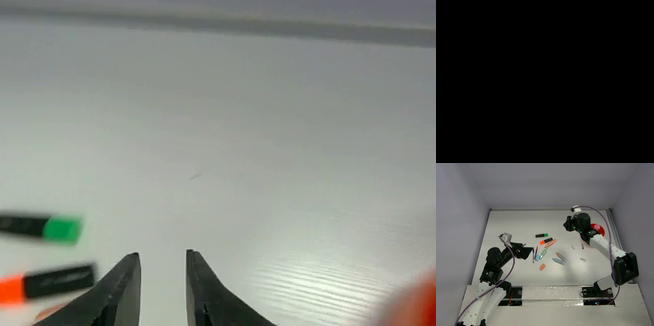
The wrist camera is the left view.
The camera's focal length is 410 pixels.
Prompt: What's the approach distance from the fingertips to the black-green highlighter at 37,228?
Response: 17.0 cm

